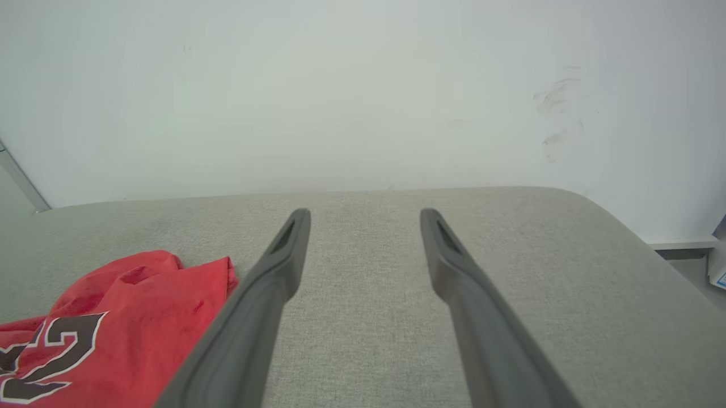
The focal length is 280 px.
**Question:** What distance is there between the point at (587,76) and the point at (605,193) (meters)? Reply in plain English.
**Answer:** The vector from the point at (587,76) to the point at (605,193) has a length of 0.297 m.

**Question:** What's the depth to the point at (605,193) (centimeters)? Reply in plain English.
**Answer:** The point at (605,193) is at a depth of 64.7 cm.

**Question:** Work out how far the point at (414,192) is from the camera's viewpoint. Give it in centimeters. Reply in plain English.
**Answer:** The z-distance from the camera to the point at (414,192) is 47.7 cm.

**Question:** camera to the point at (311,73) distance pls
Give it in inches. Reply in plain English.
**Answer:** Looking through the camera, the point at (311,73) is about 22.1 in away.

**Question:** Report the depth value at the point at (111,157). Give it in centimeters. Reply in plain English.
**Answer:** The camera is separated from the point at (111,157) by 69.3 cm.

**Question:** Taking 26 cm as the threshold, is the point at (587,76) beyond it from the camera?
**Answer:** Yes.

